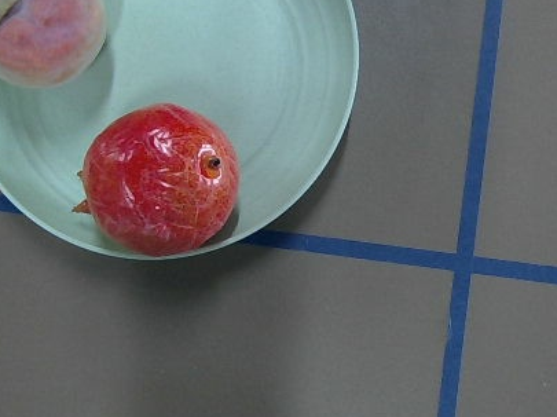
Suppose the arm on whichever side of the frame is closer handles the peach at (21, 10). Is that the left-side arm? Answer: yes
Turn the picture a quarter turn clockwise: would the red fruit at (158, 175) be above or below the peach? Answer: below
